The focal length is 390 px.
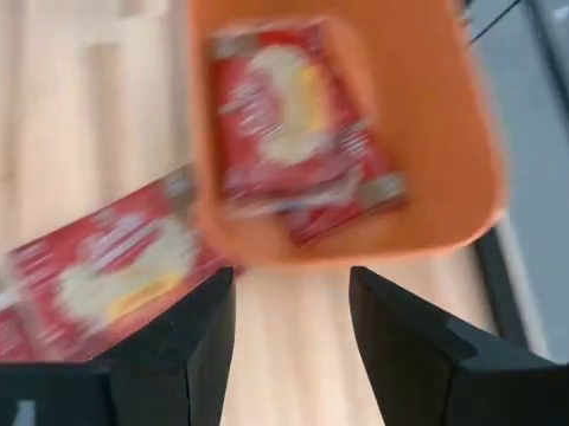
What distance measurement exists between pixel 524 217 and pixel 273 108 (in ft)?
4.35

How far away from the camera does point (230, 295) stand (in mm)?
90

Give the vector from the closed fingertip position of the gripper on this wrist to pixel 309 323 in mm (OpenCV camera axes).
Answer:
(17, 72, 208)

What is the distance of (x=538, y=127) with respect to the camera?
1441 mm

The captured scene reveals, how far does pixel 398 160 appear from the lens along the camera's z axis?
0.34 metres

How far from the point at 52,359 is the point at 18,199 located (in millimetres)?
139

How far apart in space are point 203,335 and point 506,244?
1.119 ft

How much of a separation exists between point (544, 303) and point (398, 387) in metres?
1.46

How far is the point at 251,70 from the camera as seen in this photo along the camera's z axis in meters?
0.30

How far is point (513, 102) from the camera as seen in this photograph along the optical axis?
1.46 meters

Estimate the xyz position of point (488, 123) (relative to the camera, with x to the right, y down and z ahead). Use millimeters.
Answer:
(127, -56, 247)

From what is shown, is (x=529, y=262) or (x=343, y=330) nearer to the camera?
(x=343, y=330)

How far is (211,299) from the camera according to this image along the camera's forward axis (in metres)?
0.08

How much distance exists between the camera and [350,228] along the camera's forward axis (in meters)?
0.33

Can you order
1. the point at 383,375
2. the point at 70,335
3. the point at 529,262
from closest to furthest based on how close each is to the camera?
the point at 383,375 < the point at 70,335 < the point at 529,262

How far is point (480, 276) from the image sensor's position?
0.35m

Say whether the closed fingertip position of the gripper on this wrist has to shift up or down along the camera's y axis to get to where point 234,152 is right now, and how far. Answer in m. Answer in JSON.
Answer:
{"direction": "up", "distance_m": 0.065}

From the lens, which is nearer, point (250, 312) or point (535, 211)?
point (250, 312)

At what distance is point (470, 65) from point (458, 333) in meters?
0.24

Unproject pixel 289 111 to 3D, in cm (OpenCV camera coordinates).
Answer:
(0.4, -7.8, 29.6)

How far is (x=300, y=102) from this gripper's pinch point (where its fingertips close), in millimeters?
215

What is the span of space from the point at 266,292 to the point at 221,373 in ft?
0.78

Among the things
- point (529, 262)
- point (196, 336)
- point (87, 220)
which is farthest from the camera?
point (529, 262)

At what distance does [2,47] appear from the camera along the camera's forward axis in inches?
13.82

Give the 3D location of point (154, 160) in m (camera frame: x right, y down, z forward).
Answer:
(-0.117, -0.047, 0.339)

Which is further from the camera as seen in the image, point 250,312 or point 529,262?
point 529,262

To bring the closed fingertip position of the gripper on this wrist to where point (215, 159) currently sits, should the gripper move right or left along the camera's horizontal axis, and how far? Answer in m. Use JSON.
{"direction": "left", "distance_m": 0.057}
